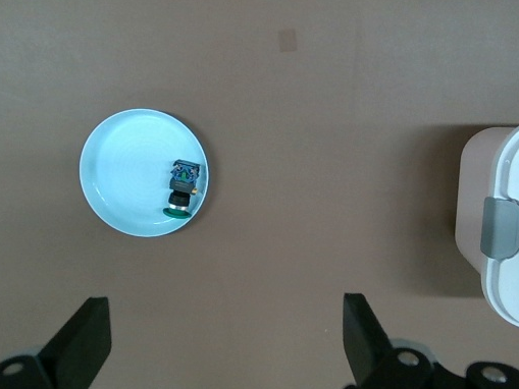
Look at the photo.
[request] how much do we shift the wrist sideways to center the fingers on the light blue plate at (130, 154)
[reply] 169 mm to the left.
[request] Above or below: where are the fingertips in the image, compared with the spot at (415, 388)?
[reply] In the image, the fingertips are above the spot at (415, 388).
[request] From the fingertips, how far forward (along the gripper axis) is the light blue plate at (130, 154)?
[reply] About 407 mm along the axis.
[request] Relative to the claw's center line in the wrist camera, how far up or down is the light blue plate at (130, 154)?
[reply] Estimate: 25 mm up.
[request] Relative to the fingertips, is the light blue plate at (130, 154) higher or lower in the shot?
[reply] In the shot, the light blue plate at (130, 154) appears higher than the fingertips.
